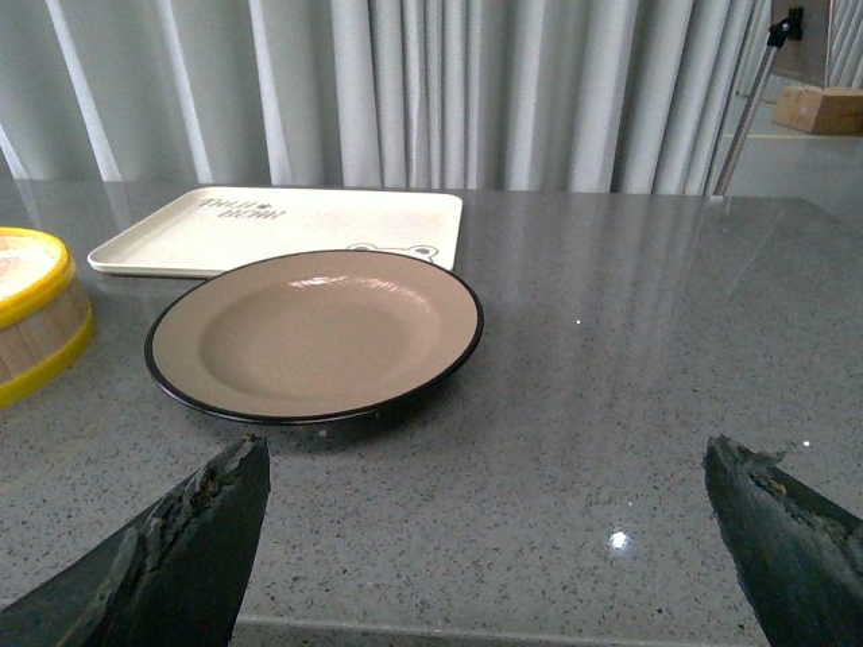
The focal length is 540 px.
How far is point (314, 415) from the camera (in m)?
0.285
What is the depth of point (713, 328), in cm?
45.5
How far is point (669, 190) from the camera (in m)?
0.787
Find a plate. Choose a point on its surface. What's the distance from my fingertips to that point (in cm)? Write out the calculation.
Where the fingertips would meet: at (474, 450), depth ≈ 10.0 cm
Plate: at (317, 337), depth ≈ 40.4 cm
Ahead = object depth - fingertip depth = 40.4 - 10.0 = 30.4 cm
Right of the fingertips ≈ -9.4 cm
Down from the fingertips ≈ -1.7 cm
Distance = √(ahead² + right² + down²) = √(30.4² + (-9.4)² + (-1.7)²) = 31.9 cm
